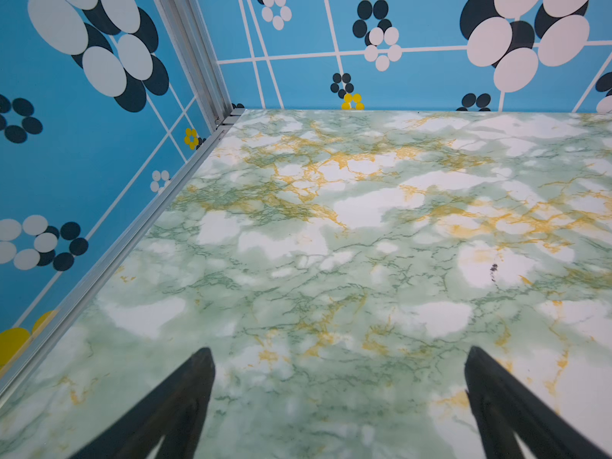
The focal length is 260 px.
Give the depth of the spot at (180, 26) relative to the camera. ~377 mm
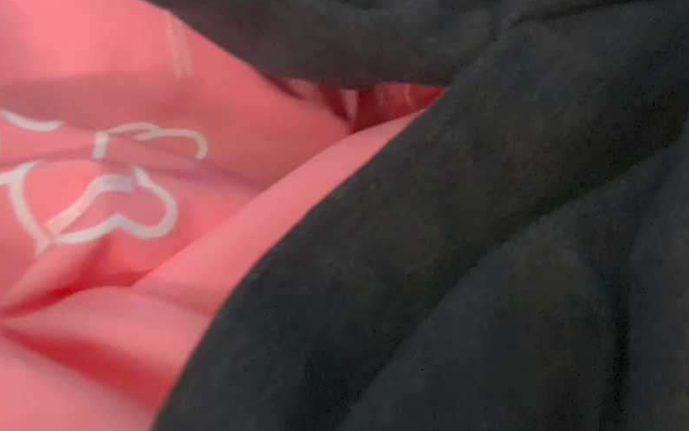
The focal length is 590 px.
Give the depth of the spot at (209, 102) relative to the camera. ~192 mm
